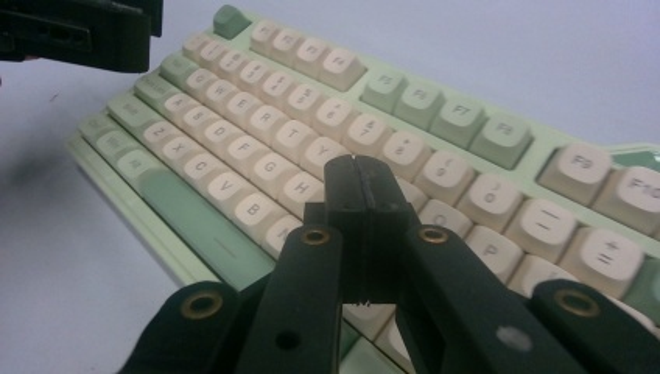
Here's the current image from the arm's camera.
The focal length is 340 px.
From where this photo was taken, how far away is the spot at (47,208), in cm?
19.1 centimeters
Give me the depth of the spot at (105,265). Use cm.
16.5 centimeters
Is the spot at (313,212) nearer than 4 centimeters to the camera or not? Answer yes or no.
No
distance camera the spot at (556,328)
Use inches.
2.2 inches
